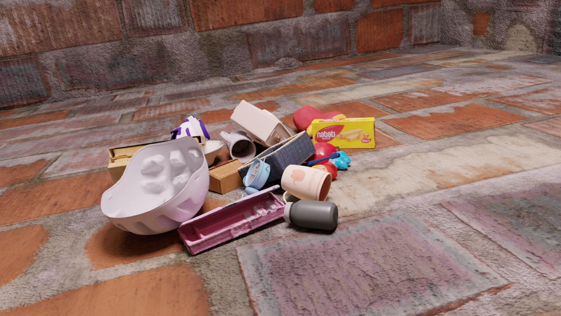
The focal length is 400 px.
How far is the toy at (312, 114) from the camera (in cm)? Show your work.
Edges: (293, 120), (346, 117)
Physical span ≈ 19.3 cm
Span in pixels = √((346 − 293)² + (120 − 117)²) = 53 px
Distance = focal length × physical span ÷ span in pixels = 400 × 19.3 ÷ 53 = 145.7 cm
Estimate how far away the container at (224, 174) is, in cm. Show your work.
Edges: (229, 161), (229, 191)
Physical span ≈ 8.4 cm
Span in pixels = 191 − 161 = 30 px
Distance = focal length × physical span ÷ span in pixels = 400 × 8.4 ÷ 30 = 112.0 cm
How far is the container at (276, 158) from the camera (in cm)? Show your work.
Edges: (241, 178), (306, 132)
Physical span ≈ 21.6 cm
Span in pixels = √((306 − 241)² + (178 − 132)²) = 80 px
Distance = focal length × physical span ÷ span in pixels = 400 × 21.6 ÷ 80 = 108.0 cm
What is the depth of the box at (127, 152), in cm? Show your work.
Edges: (111, 177), (204, 138)
Physical span ≈ 28.1 cm
Span in pixels = √((204 − 111)² + (177 − 138)²) = 101 px
Distance = focal length × physical span ÷ span in pixels = 400 × 28.1 ÷ 101 = 111.3 cm
